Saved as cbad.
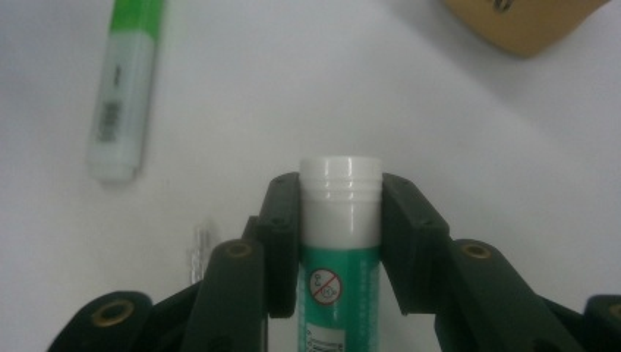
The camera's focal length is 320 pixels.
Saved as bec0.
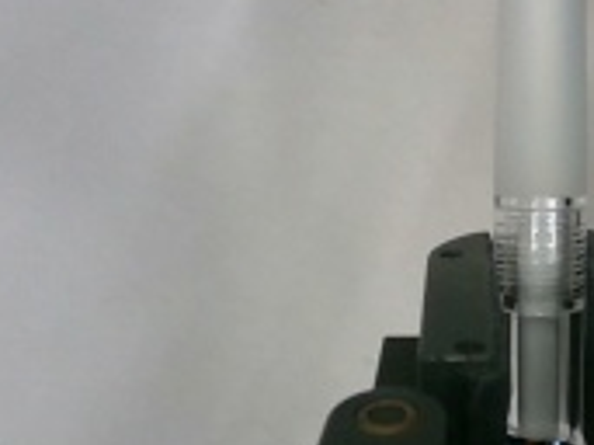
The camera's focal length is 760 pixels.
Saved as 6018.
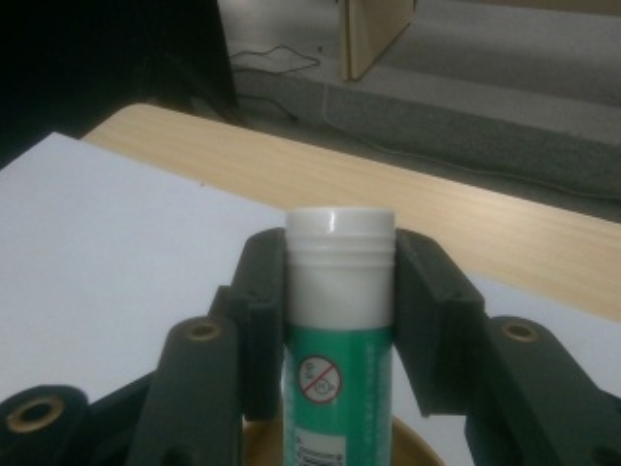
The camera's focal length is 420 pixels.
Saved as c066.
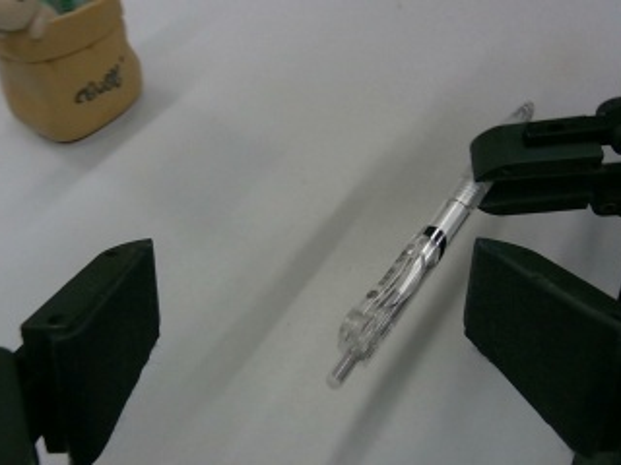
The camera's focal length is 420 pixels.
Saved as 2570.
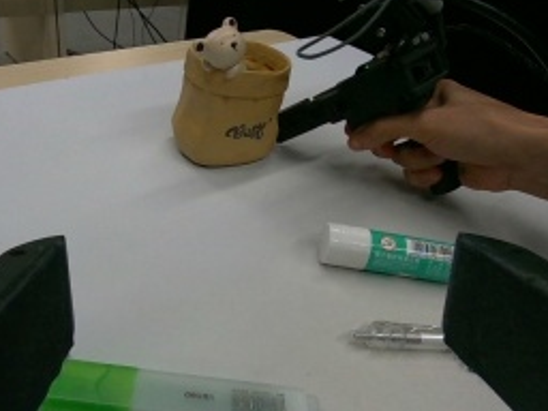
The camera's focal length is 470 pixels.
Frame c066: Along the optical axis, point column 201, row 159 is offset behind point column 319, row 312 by 4.0 cm.
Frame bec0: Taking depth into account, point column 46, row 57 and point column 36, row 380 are 7.7 cm apart.
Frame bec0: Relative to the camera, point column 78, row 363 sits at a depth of 18.3 cm.
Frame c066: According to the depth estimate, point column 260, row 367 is 20.6 cm from the camera.
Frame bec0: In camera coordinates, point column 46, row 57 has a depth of 20.2 cm.
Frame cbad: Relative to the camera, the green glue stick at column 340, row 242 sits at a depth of 7.3 cm.
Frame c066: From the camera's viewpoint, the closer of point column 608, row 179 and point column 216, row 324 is point column 608, row 179.
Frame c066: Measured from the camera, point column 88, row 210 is 23.6 cm away.
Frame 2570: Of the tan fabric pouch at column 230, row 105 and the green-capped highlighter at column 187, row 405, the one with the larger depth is the tan fabric pouch.
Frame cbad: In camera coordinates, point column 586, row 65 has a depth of 15.8 cm.
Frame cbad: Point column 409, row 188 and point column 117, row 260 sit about 14.7 cm from each other.
